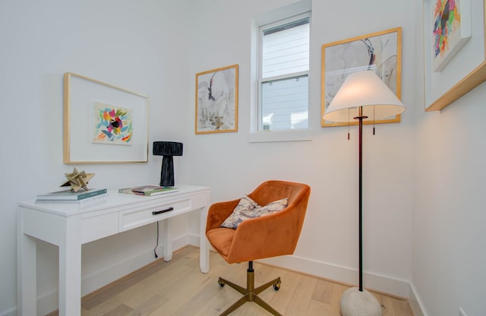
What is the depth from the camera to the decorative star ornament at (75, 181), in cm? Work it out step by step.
Edge pixels: (65, 174), (88, 183)
Physical size parallel to the image plane ≈ 14.8 cm
Apparent size = √((88 − 65)² + (183 − 174)²) = 25 px
Focal length ≈ 210 px
Distance = focal length × physical size / apparent size = 210 × 14.8 / 25 = 124.3 cm
